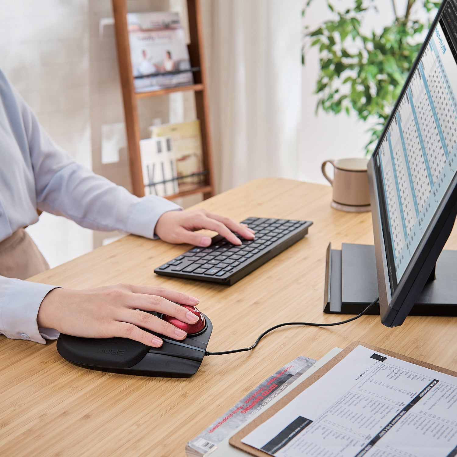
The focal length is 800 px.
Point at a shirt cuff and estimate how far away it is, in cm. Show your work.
Position in the image: (149, 215)
Opposite edges: (129, 232), (166, 199)
Apparent span = √((166 - 129)² + (232 - 199)²) = 50 px
True span ≈ 8.2 cm
Depth = focal length × true span / apparent span = 800 × 8.2 / 50 = 131.2 cm
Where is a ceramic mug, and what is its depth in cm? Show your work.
Position in the image: (349, 184)
Opposite edges: (342, 158), (357, 211)
Apparent span = √((357 - 342)² + (211 - 158)²) = 55 px
True span ≈ 9.3 cm
Depth = focal length × true span / apparent span = 800 × 9.3 / 55 = 135.3 cm
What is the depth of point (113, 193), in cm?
136.2
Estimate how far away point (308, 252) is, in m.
1.22
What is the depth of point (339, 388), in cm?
89.8
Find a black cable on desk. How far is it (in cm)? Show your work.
Position in the image: (291, 323)
Opposite edges: (204, 354), (379, 298)
Apparent span = √((379 - 204)² + (354 - 298)²) = 184 px
True span ≈ 22.6 cm
Depth = focal length × true span / apparent span = 800 × 22.6 / 184 = 98.3 cm
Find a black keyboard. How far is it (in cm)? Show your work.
Position in the image: (235, 256)
Opposite edges: (158, 274), (311, 223)
Apparent span = √((311 - 158)² + (274 - 223)²) = 161 px
True span ≈ 24.0 cm
Depth = focal length × true span / apparent span = 800 × 24.0 / 161 = 119.3 cm
